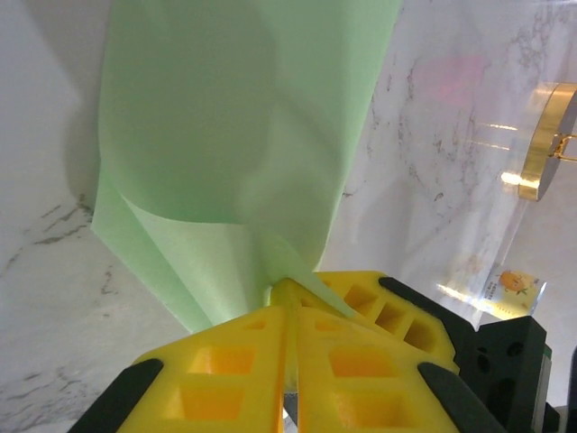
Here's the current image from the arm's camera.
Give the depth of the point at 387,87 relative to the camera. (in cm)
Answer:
Its depth is about 15.1 cm.
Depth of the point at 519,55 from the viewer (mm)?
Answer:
274 mm from the camera.
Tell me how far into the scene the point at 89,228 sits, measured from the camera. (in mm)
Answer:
That's 80 mm.
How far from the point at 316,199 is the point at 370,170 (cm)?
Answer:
About 3.9 cm apart.
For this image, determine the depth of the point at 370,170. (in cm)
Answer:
Roughly 16.3 cm.
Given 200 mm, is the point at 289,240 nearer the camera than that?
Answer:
yes
